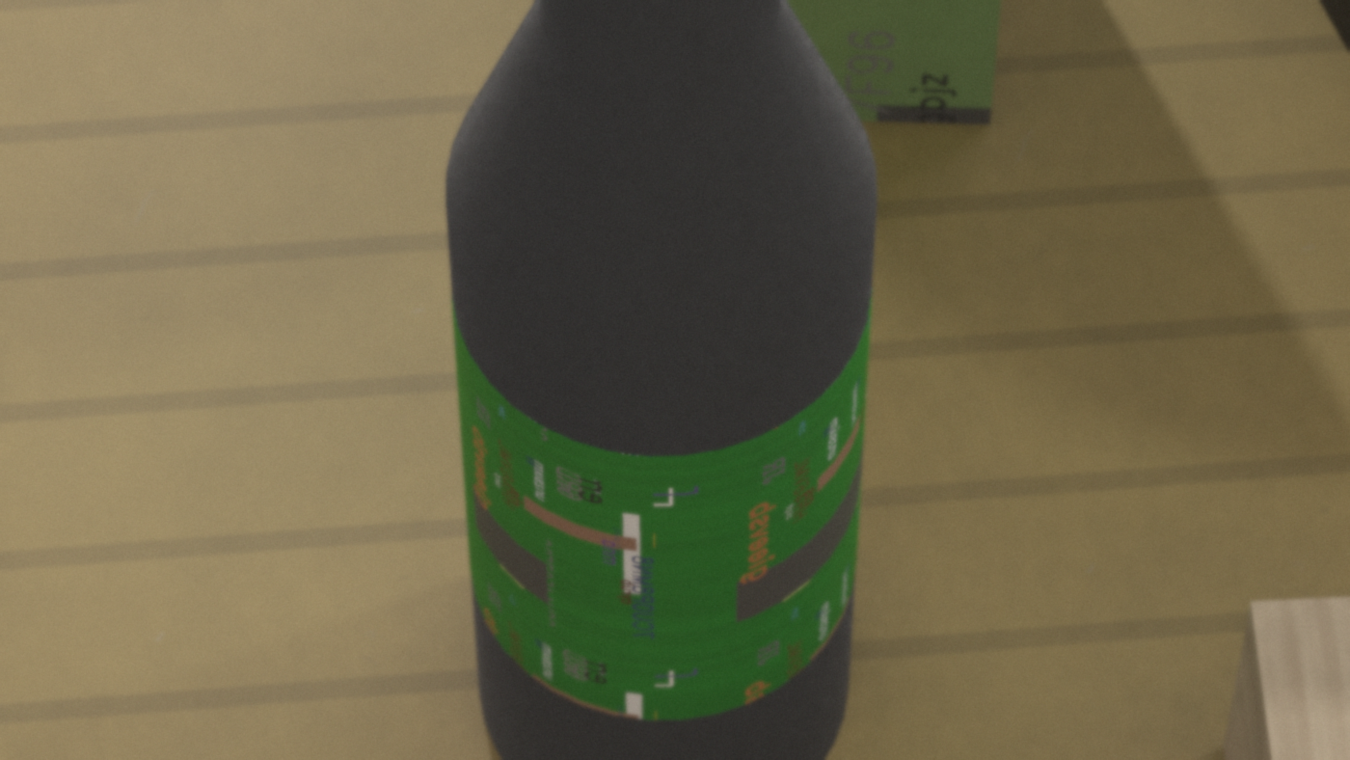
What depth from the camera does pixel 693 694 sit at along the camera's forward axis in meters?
0.754

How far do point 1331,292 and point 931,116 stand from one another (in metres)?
0.076

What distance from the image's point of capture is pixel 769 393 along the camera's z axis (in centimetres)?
69.1

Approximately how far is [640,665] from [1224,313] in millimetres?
152

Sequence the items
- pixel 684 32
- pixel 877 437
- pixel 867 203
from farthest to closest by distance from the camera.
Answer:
pixel 877 437
pixel 867 203
pixel 684 32

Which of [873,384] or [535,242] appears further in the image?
[873,384]

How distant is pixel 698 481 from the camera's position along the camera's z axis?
703 mm

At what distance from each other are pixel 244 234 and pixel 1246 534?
178mm

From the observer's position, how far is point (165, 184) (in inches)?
33.96

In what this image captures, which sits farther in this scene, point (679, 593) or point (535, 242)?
point (679, 593)

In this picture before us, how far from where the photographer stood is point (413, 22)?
2.893 feet

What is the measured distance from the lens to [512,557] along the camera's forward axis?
2.422 feet

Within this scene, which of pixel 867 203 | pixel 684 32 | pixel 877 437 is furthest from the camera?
pixel 877 437

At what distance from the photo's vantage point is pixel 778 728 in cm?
77.4

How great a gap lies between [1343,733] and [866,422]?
118 mm

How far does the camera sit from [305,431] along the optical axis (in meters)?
0.835

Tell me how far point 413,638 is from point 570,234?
0.160m

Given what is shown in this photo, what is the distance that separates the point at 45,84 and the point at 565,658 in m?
0.181

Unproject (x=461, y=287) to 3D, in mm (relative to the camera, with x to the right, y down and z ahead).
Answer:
(-30, -13, 695)

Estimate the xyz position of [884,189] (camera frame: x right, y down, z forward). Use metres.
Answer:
(0.036, -0.033, 0.862)

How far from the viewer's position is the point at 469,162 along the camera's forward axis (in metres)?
0.684

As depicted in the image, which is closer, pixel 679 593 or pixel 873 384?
pixel 679 593

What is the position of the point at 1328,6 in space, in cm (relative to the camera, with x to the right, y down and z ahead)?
(11.5, -6.6, 88.0)
